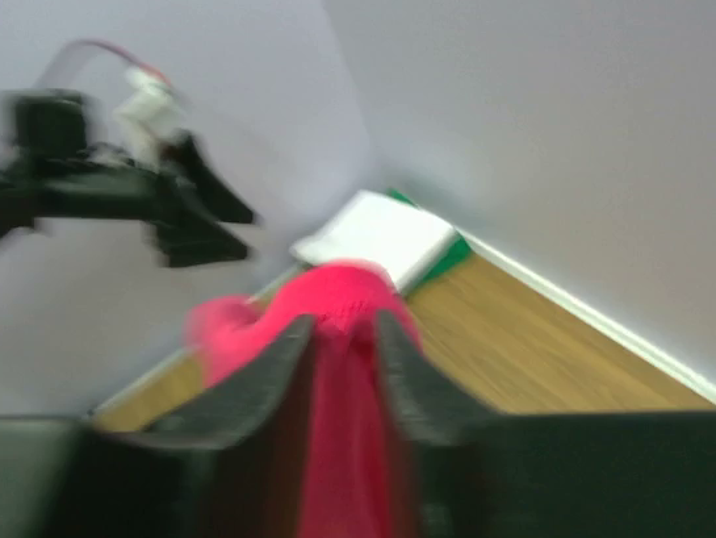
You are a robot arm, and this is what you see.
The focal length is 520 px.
estimated depth of the spot at pixel [711, 393] (inches) = 23.1
sensor-to-spot at pixel [42, 361] distance (inches) = 31.2
farther item, the spot at pixel [534, 9] vs the spot at pixel [398, 4] = spot at pixel [398, 4]
the spot at pixel [199, 7]/the spot at pixel [492, 62] closer to camera = spot at pixel [492, 62]
distance from the spot at pixel [534, 9] to the spot at pixel [711, 393] (inches) = 18.4
